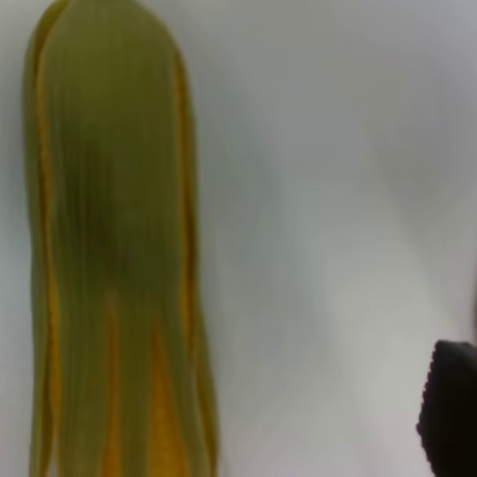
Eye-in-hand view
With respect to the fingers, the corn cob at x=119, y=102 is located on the left.
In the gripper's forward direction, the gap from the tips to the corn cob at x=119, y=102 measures 6.2 centimetres.
